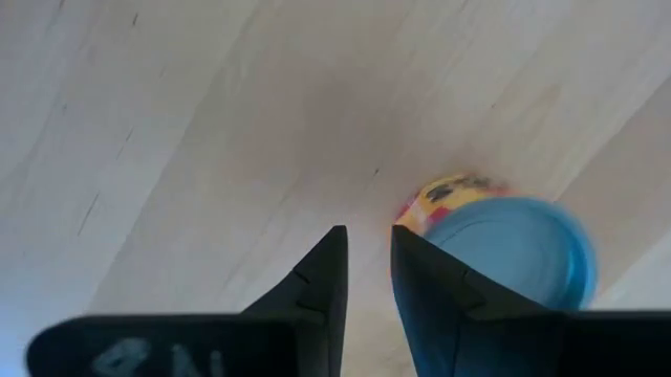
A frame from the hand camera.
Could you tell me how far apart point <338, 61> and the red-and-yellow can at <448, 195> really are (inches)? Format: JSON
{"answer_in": 2.6}

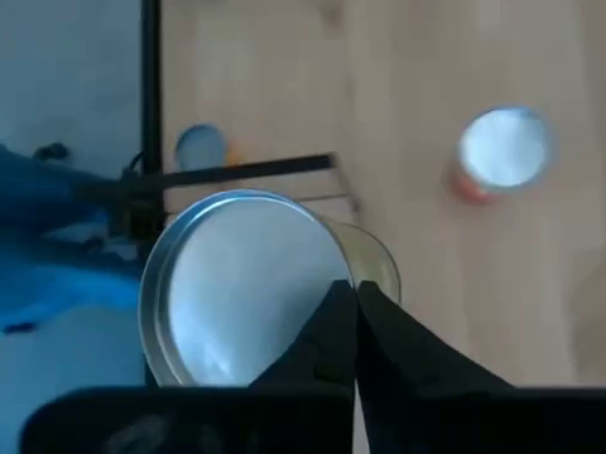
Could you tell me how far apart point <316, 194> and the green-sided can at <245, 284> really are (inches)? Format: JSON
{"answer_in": 12.7}

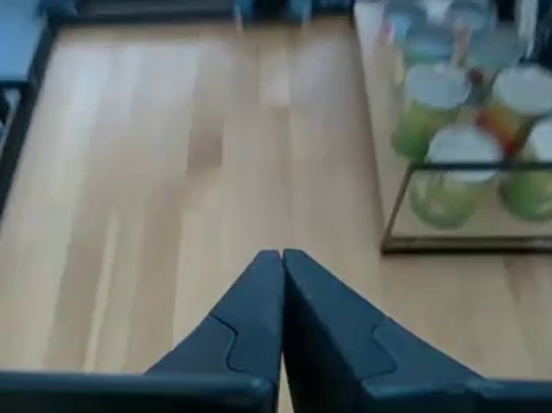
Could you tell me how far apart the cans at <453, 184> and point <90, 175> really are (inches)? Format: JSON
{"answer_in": 17.8}

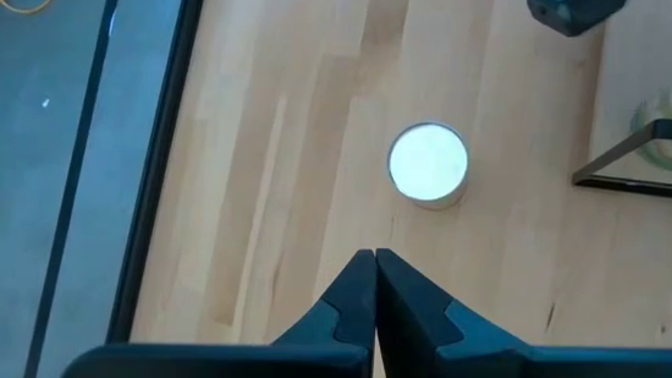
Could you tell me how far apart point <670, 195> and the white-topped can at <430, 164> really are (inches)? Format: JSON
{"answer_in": 8.8}

